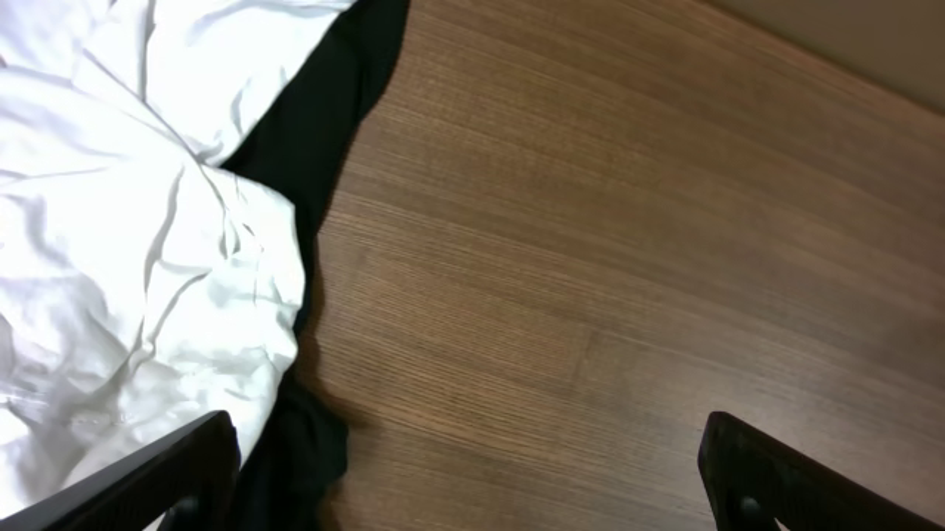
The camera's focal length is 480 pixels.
Is 630 millimetres more than the distance from the fingertips to the white cloth near <120, 221>? Write 1 for yes and 0 for no.
=> 1
